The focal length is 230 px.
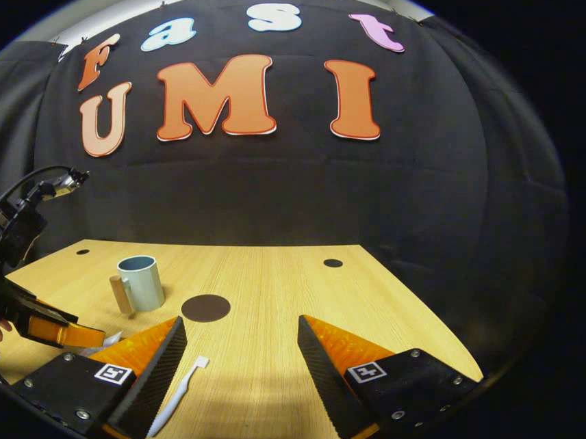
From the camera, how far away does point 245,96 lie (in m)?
0.522

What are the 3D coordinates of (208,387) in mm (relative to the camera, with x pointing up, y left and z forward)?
(-233, 85, 176)

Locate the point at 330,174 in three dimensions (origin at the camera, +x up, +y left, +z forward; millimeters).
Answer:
(146, -114, 623)

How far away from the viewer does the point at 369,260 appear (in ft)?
2.020

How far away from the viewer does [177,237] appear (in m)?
0.687

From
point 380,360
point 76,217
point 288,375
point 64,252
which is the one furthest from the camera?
point 76,217

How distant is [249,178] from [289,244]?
0.270 m

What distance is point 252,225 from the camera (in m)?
0.683

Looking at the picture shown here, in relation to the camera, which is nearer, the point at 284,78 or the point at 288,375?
the point at 288,375

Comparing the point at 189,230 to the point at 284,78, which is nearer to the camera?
the point at 284,78

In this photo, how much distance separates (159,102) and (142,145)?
0.181m

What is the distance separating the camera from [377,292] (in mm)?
436

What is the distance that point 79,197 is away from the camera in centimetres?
59.4

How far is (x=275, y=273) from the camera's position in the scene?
53.5 centimetres

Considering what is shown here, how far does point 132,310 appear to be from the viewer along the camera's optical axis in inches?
11.89

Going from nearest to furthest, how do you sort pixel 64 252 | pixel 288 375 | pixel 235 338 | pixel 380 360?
pixel 380 360
pixel 288 375
pixel 235 338
pixel 64 252

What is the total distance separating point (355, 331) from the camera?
30.9 centimetres

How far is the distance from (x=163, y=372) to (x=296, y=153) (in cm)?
61.1

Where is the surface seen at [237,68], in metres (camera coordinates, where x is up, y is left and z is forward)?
(0.508, 0.124, 0.484)

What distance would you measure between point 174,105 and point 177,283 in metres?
0.589

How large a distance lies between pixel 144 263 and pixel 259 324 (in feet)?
0.879

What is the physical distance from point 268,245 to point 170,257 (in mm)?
322
